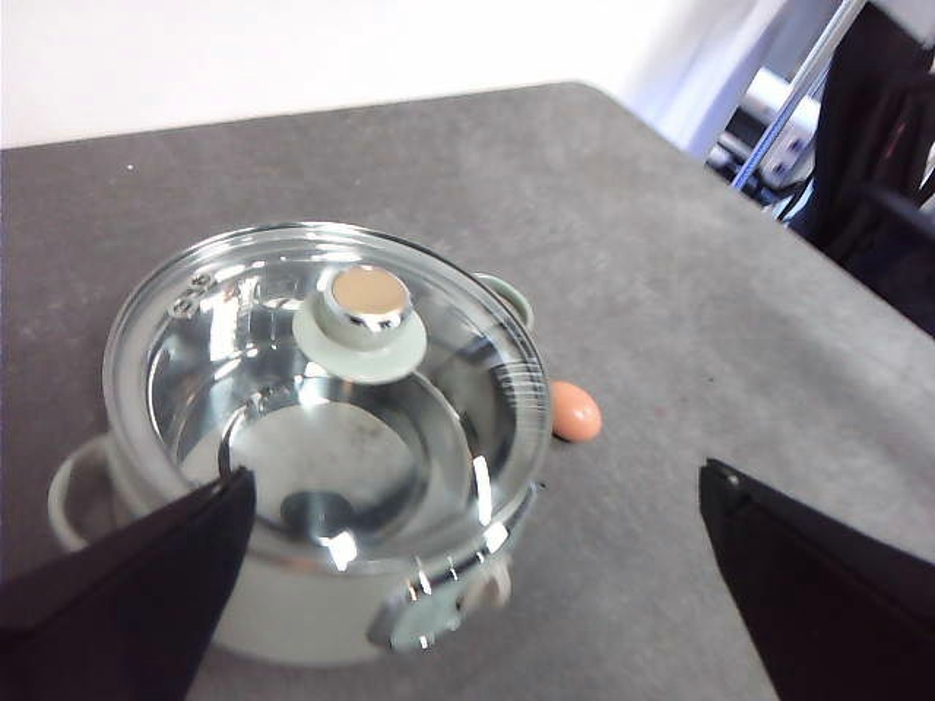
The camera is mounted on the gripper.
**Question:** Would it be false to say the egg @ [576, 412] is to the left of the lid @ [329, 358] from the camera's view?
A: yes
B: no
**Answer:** A

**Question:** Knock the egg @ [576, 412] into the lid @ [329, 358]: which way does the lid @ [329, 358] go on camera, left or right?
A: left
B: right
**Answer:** A

